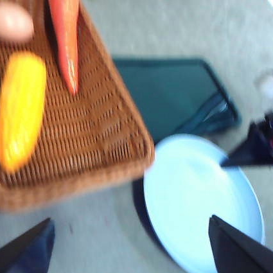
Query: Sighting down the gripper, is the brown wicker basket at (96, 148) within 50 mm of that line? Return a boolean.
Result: false
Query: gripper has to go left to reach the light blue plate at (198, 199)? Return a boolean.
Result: false
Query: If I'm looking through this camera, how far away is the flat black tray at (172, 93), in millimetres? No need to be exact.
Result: 520 mm
